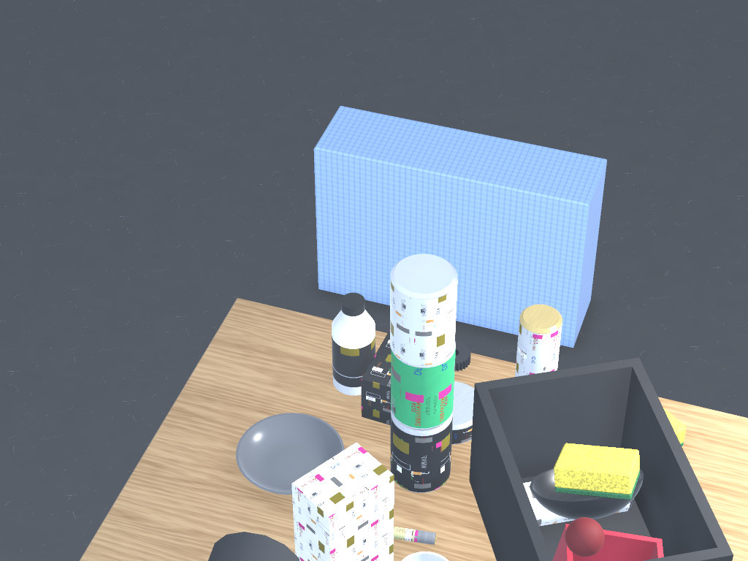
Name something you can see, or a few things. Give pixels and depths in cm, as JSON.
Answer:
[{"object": "battery", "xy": [414, 535], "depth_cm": 192.4}]

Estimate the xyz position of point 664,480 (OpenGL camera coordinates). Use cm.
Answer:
(33.0, -22.7, -185.4)

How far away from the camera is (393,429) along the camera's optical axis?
1.94 metres

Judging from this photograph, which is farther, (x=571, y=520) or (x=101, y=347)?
(x=101, y=347)

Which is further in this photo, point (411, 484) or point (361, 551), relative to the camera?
point (411, 484)

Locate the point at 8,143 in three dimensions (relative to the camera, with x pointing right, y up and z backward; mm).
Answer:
(-915, 343, -4086)

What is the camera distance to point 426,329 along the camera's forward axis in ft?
5.90

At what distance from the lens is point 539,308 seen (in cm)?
203.8

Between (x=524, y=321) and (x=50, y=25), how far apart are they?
2.79 meters

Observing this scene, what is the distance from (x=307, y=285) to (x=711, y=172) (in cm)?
105.7

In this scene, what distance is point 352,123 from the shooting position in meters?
3.47

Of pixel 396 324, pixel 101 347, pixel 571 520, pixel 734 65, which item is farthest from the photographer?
pixel 734 65

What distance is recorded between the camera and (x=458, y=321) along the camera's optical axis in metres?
3.60

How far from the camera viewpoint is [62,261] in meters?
3.75

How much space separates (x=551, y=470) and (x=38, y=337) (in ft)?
6.22

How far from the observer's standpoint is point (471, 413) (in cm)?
204.0

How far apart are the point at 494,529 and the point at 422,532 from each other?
8.9 cm

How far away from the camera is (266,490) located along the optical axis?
1.96 meters
